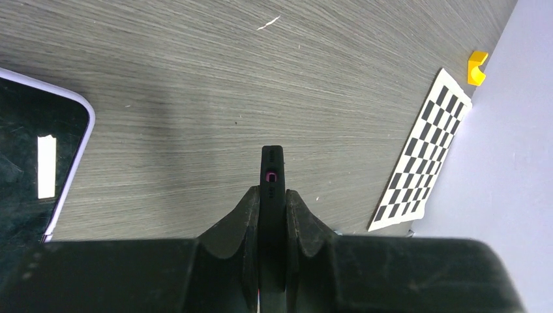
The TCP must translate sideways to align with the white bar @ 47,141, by 4.9 inches to the left.
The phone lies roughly 5.0 inches from the fingertips.
